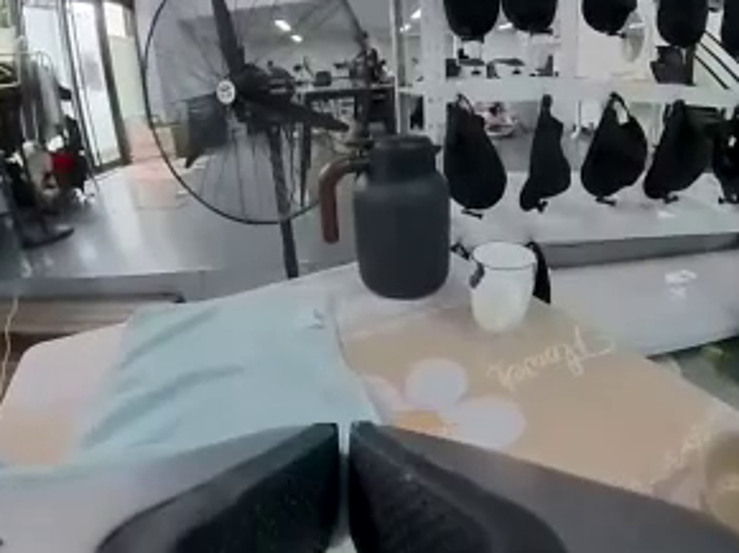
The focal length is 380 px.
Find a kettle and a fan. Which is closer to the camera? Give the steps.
Kettle: pixel (403, 200), depth ~ 46.2 cm
Fan: pixel (245, 133), depth ~ 108.2 cm
Compare the depths: 46.2 < 108.2
Closer to the camera: kettle
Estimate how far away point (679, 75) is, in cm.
79.7
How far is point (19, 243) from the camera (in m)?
2.38
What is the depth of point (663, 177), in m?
0.81
